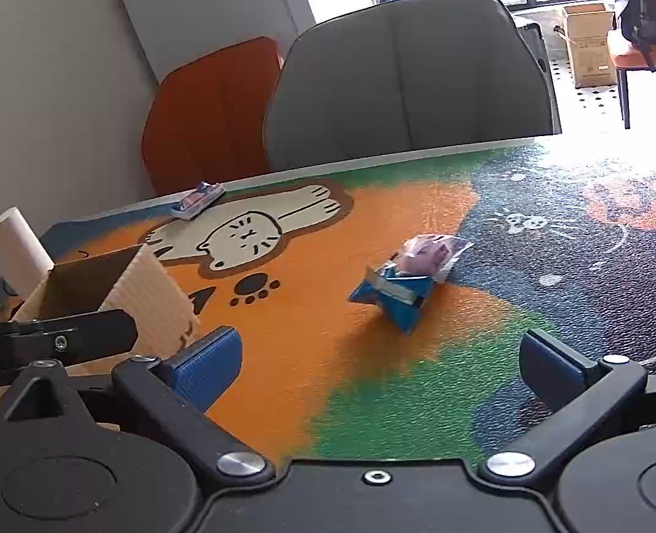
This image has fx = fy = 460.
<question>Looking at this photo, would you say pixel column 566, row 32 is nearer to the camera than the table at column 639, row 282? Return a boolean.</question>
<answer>false</answer>
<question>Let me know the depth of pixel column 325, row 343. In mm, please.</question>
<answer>354 millimetres</answer>
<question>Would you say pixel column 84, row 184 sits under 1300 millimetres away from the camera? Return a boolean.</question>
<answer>true</answer>
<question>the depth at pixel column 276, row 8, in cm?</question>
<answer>92.4 centimetres</answer>
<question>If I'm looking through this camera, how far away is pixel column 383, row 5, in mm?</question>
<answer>684 millimetres</answer>
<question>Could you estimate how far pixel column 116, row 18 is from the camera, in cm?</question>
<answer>104.6 centimetres</answer>
